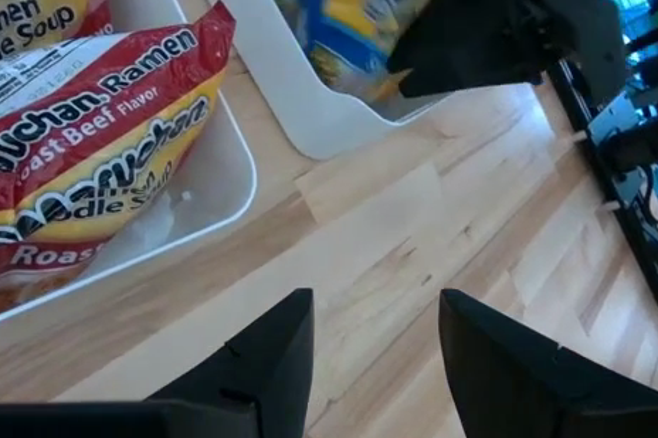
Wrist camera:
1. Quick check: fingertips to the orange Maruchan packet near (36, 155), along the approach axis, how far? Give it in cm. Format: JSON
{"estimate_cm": 3.7}
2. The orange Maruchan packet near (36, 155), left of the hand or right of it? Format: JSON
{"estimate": "left"}
